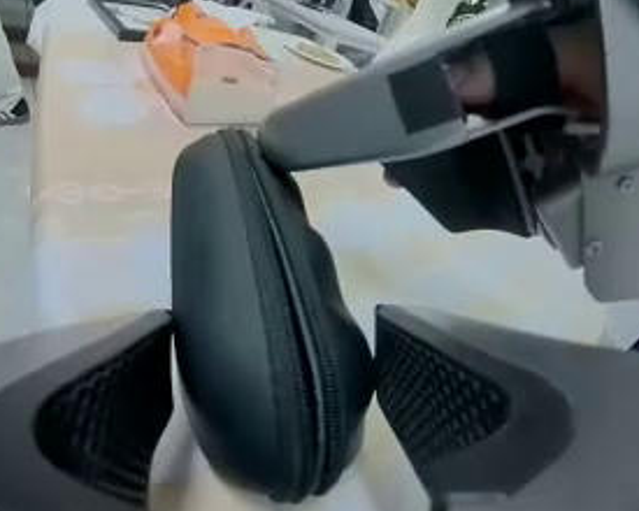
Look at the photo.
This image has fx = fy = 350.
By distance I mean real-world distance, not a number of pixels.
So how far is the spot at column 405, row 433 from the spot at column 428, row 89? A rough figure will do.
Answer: About 11 cm
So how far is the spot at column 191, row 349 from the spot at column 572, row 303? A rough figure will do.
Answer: About 34 cm
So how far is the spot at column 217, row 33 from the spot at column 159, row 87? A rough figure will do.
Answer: About 8 cm
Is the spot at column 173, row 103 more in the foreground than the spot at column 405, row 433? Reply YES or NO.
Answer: NO
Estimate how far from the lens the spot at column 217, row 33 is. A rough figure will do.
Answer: About 25 cm
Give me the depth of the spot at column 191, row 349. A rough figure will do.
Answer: About 11 cm
